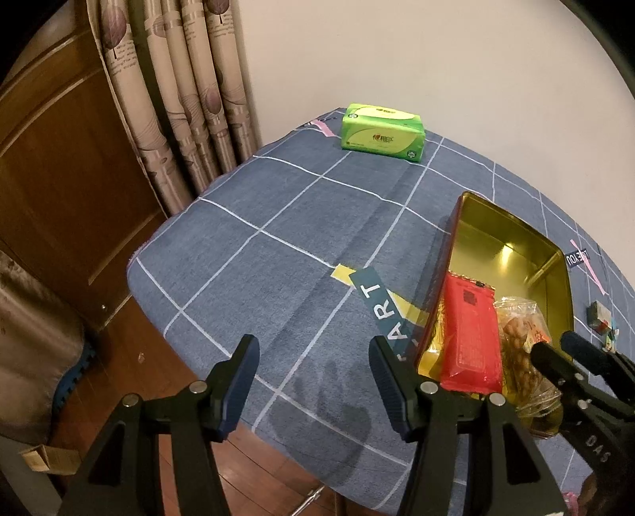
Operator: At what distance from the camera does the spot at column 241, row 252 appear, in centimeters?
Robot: I'd say 25.7 cm.
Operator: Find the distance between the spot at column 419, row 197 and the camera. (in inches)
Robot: The spot at column 419, row 197 sits about 11.8 in away.
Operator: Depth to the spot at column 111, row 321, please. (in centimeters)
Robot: About 75.8 cm.
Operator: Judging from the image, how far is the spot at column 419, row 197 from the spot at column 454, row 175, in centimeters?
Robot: Estimated: 11.7 cm.
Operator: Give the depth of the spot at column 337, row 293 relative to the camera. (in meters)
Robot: Maybe 0.225 m.
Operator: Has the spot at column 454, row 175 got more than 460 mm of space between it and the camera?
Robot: No.
